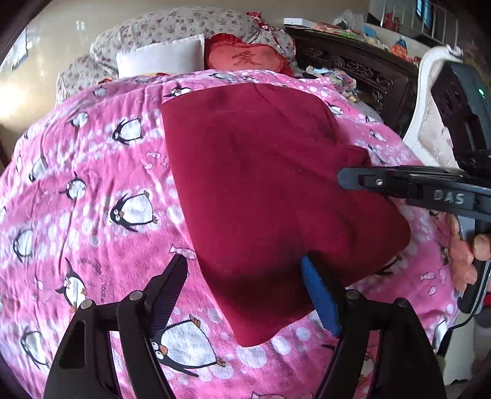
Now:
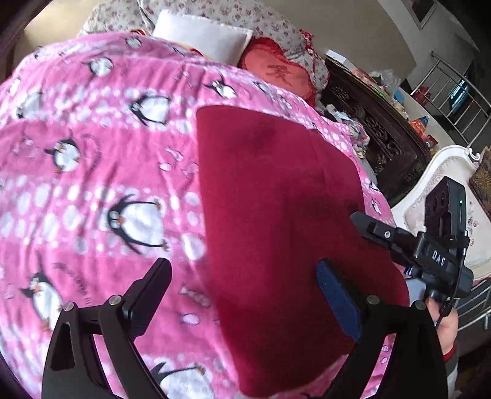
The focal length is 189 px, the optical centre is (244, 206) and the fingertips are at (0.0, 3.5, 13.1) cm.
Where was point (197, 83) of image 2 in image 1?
[158, 97]
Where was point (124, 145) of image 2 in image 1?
[115, 165]
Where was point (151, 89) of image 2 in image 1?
[123, 118]
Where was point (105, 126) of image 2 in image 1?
[98, 158]
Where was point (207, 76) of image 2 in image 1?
[165, 88]
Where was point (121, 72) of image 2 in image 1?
[97, 116]
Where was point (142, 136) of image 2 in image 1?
[126, 153]
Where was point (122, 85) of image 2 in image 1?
[101, 125]
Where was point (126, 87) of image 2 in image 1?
[104, 125]
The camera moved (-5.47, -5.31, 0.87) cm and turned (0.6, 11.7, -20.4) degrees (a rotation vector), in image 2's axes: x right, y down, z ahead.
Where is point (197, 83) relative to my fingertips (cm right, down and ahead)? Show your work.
Same point in image 1: (158, 97)
Lens distortion: too large to triangulate
Depth ≈ 22.2 cm
Right of the camera ≈ -6.6 cm
Down from the camera ≈ -17.6 cm
From the fingertips = (right, down, depth) - fingertips = (-6.6, -17.6, 22.2) - (0.0, 3.5, 13.1) = (-6.6, -21.1, 9.1) cm
Between the fingers? no
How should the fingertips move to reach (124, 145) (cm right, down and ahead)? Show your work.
Same point in image 1: (115, 165)
Lens distortion: too large to triangulate
Depth ≈ 16.0 cm
Right of the camera ≈ -12.4 cm
Down from the camera ≈ -6.3 cm
From the fingertips = (right, down, depth) - fingertips = (-12.4, -6.3, 16.0) - (0.0, 3.5, 13.1) = (-12.4, -9.8, 2.9) cm
Between the fingers? no
